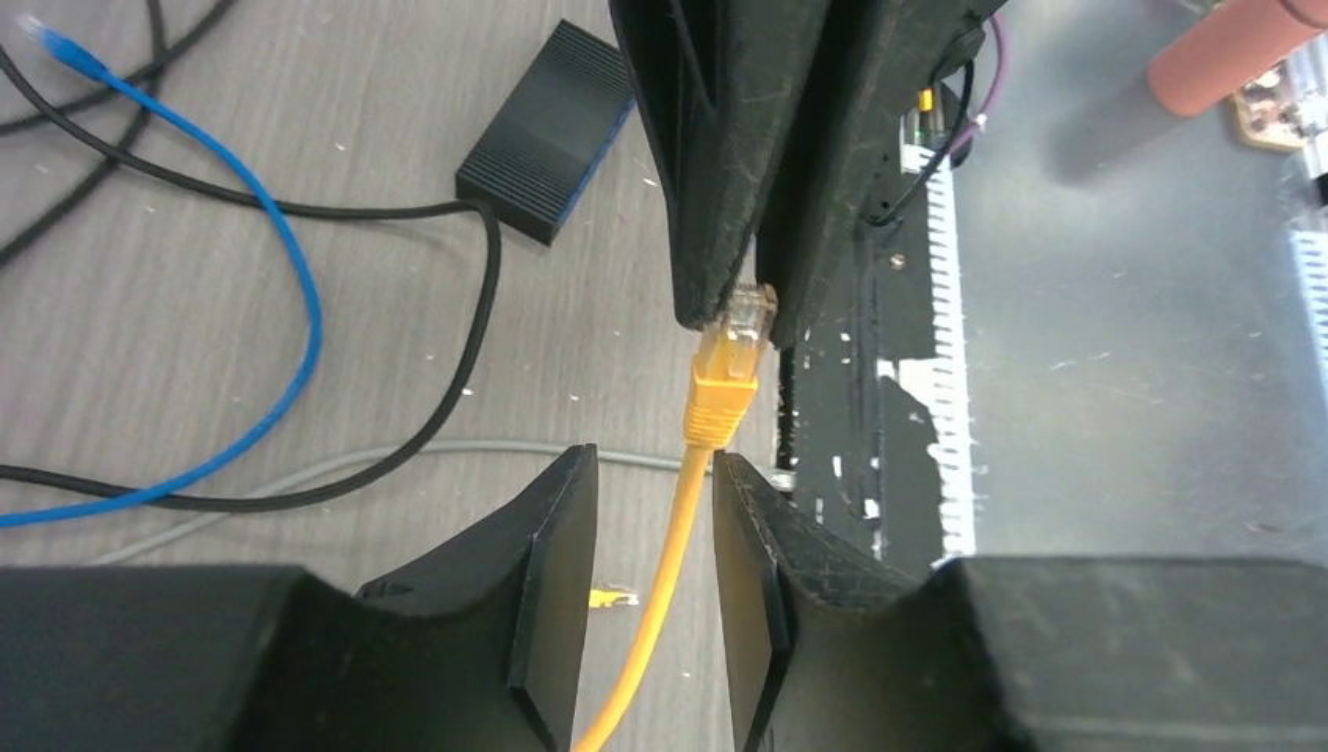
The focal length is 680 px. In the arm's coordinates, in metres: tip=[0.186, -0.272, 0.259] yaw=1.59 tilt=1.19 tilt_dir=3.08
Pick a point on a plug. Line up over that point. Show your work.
Plug: at (730, 368)
Where the gripper would land: (567, 540)
Offset right in the image ≈ 0.013 m
Offset up in the image ≈ 0.016 m
Image right, in the arm's axes = (cos(yaw), sin(yaw)) = (cos(1.59), sin(1.59)) = (-0.019, 1.000)
Image up, in the arm's axes = (-sin(yaw), cos(yaw)) = (-1.000, -0.019)
Move = offset right × image right + offset up × image up = 0.013 × (-0.019, 1.000) + 0.016 × (-1.000, -0.019) = (-0.016, 0.013) m
Target = tip + move = (0.186, -0.272) + (-0.016, 0.013) = (0.170, -0.259) m
Distance to move = √((-0.016)² + 0.013²) = 0.021 m
Lined up before moving (within 0.02 m)? 0.021 ≥ 0.02, so no
